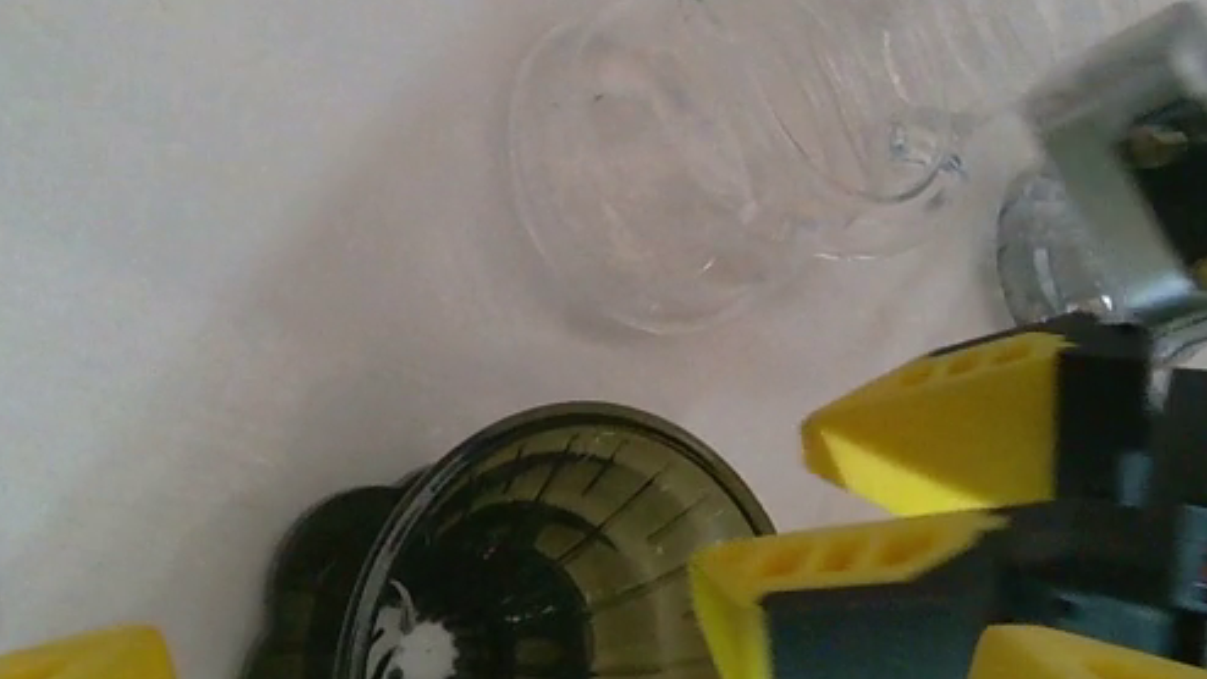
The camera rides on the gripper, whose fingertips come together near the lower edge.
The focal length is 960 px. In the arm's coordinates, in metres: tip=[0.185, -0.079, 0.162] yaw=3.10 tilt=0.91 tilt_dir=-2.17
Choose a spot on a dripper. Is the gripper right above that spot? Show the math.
Dripper: pixel (536, 658)
Spot straight below the gripper: (195, 633)
Error right in the picture ≈ 0.079 m
Error up in the picture ≈ -0.008 m
Picture right, in the arm's axes = (cos(yaw), sin(yaw)) = (cos(3.10), sin(3.10)) = (-0.999, 0.042)
Picture up, in the arm's axes = (-sin(yaw), cos(yaw)) = (-0.042, -0.999)
Move = error right × picture right + error up × picture up = 0.079 × (-0.999, 0.042) + (-0.008) × (-0.042, -0.999) = (-0.079, 0.011) m
Target = tip + move = (0.185, -0.079) + (-0.079, 0.011) = (0.106, -0.068) m
Distance to move = √((-0.079)² + 0.011²) = 0.080 m
Lined up (within 0.02 m)? 0.080 ≥ 0.02, so no
